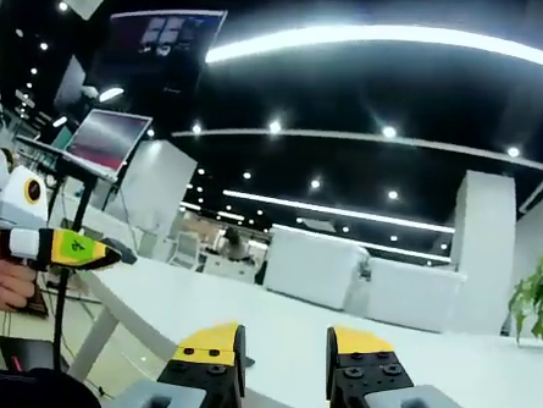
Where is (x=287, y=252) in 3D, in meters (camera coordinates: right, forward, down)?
(0.067, 1.095, 0.207)

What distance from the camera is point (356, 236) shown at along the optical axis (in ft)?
16.65

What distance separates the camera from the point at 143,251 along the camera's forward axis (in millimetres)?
3859

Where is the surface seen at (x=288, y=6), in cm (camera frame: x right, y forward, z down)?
(12.7, 191.6, -186.3)

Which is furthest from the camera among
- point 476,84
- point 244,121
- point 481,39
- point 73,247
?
point 244,121

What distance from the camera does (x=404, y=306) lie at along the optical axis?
834 millimetres

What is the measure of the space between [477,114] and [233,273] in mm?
3515

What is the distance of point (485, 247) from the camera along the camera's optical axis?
2.17 m

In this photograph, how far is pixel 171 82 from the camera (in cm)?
77.4

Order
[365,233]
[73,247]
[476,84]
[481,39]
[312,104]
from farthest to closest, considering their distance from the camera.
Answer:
[365,233] → [312,104] → [476,84] → [481,39] → [73,247]

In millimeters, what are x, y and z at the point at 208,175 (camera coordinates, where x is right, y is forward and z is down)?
(-1458, 5781, -654)

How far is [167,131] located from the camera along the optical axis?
15.868 ft

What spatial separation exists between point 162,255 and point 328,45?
3.46 meters

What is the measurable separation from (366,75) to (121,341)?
130.39 inches

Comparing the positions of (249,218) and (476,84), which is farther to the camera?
(249,218)

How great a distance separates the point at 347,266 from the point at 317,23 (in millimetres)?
2220

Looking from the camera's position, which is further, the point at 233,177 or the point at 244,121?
the point at 233,177

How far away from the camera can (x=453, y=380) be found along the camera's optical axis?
20.9 cm

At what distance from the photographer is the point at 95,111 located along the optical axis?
82.0 centimetres

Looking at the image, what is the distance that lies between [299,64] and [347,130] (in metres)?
1.14

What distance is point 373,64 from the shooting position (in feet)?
7.35

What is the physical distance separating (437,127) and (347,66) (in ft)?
4.39

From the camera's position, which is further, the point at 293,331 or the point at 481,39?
the point at 481,39
